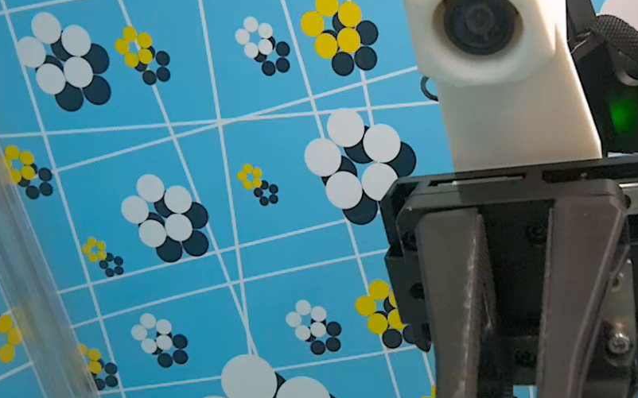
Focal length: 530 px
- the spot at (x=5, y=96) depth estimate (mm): 800
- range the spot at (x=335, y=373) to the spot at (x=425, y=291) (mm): 679
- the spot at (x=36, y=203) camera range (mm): 836
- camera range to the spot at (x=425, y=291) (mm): 151
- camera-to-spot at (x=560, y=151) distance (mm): 156
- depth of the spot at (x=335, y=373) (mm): 799
